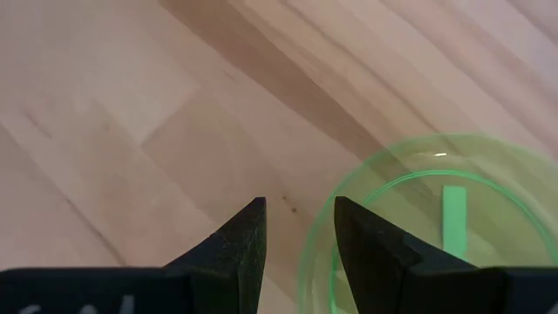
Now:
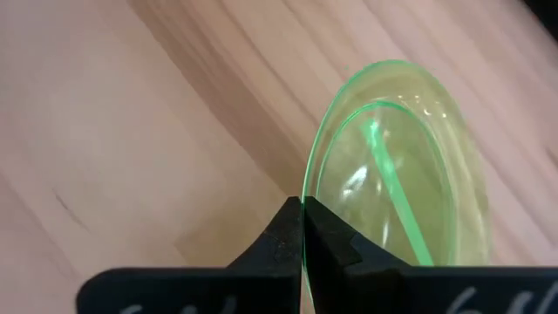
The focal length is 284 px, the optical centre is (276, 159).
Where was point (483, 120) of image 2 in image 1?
out of view
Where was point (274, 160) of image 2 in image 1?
[236, 50]
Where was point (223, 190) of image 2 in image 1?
[185, 88]
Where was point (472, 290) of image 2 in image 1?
on the gripper
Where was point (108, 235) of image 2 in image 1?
[77, 145]
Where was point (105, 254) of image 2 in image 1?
[77, 163]
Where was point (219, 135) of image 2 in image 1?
[175, 34]
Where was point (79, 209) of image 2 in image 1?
[48, 124]
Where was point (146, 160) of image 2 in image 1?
[104, 70]
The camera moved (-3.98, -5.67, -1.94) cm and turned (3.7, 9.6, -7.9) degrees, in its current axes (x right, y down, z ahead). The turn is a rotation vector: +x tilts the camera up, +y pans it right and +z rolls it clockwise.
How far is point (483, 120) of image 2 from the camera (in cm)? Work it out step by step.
Same point in image 1: out of view, so can't triangulate
Depth by eye ≈ 21.5 cm
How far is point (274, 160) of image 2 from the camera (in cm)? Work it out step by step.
Same point in image 1: (236, 50)
Lens distortion: small
With the camera's turn undone = (236, 50) rotated by (-3.7, -9.6, 7.9) degrees = (202, 60)
Disparity in y = 60 - 160 = -100 px
Pixels from centre = 60 - 159 = -99 px
Depth = (focal length * move down - pixels from centre * move ahead) / disparity = (284 * (-5.67) - (-99) * (-1.94)) / (-100) = (-1610.28 - 192.06) / (-100) = -1802.34 / (-100) = 18.0 cm
